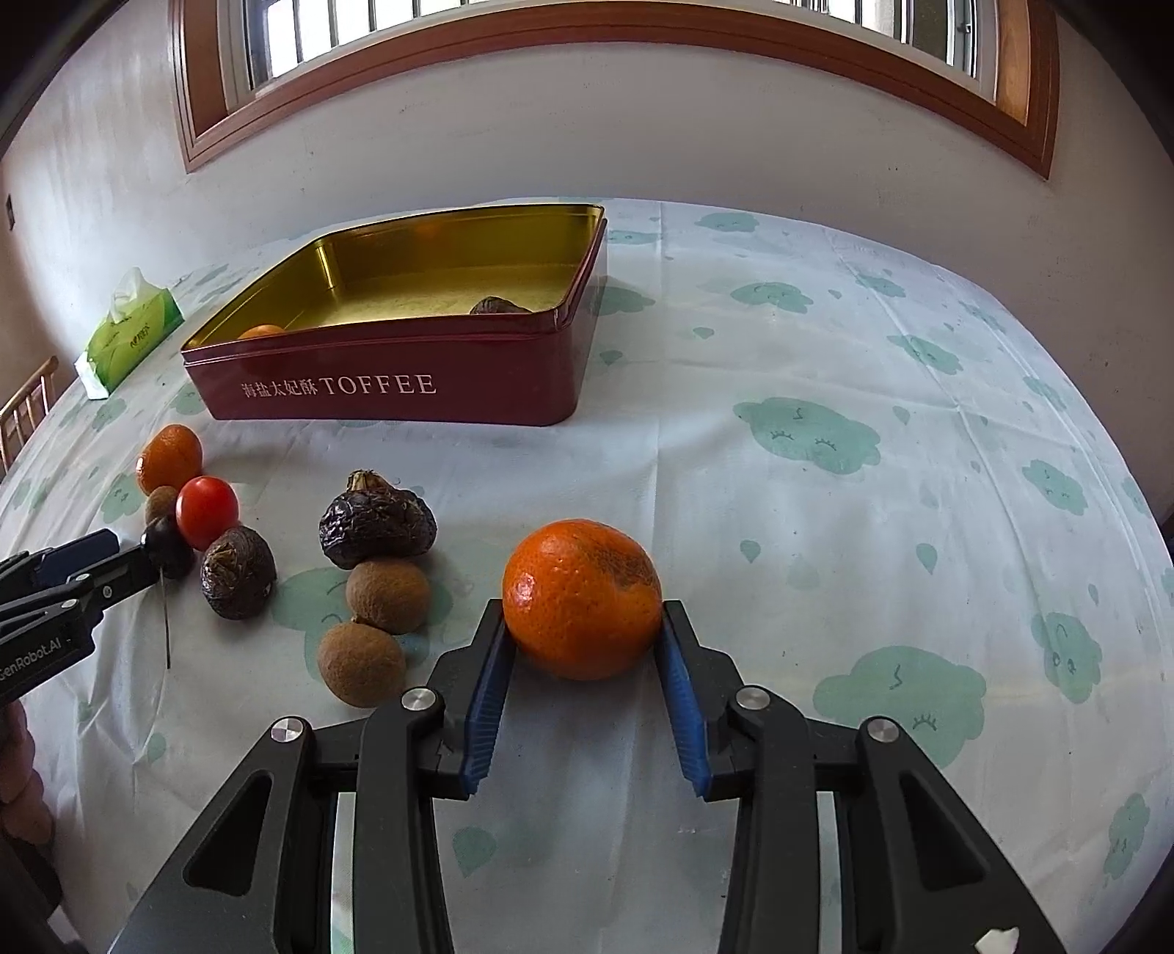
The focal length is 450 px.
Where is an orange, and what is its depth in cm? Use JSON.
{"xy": [580, 588], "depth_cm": 9.8}
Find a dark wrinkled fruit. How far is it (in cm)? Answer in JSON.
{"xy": [238, 574], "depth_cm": 12.0}
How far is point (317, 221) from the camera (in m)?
0.58
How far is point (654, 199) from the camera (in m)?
0.51
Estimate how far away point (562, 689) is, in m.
0.12
